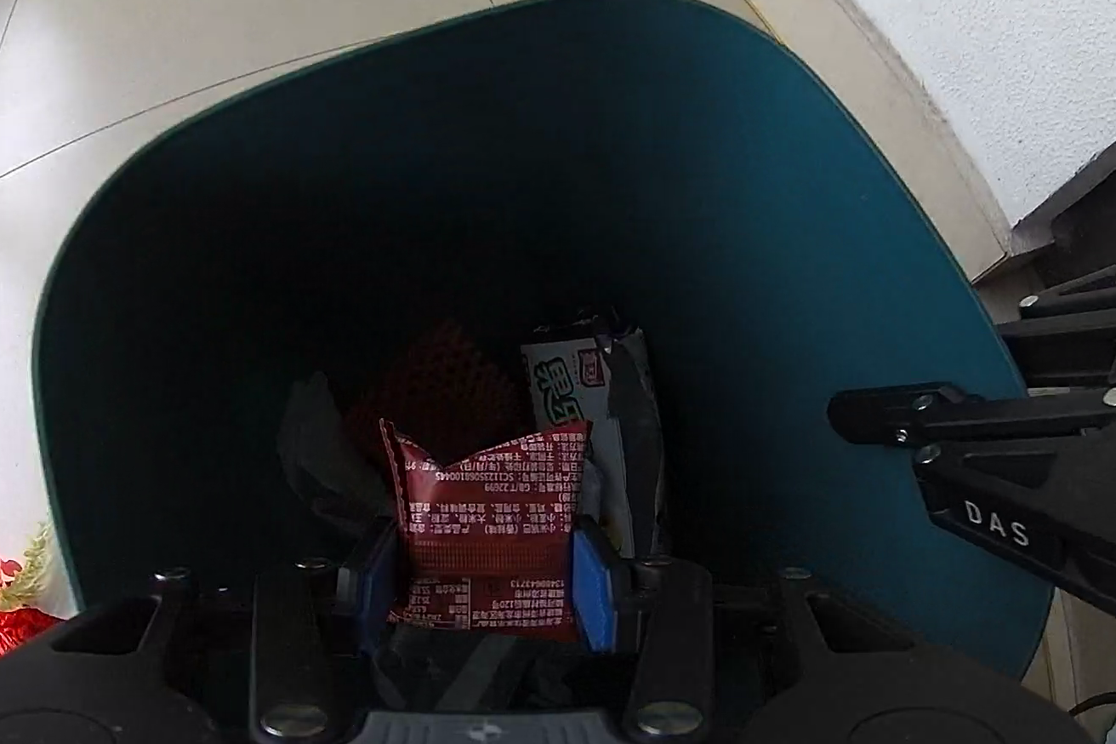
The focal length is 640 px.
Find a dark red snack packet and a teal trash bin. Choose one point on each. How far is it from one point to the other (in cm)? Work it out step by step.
Dark red snack packet: pixel (489, 500), depth ≈ 13.5 cm
Teal trash bin: pixel (788, 171), depth ≈ 18.5 cm
Difference in the image plane ≈ 13.7 cm
Depth difference = 18.5 - 13.5 = 5.0 cm
Total distance = √(difference in the image plane² + depth difference²) = √(13.7² + 5.0²) = 14.6 cm
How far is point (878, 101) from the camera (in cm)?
44.0
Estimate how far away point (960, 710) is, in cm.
5.1
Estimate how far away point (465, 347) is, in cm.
32.0
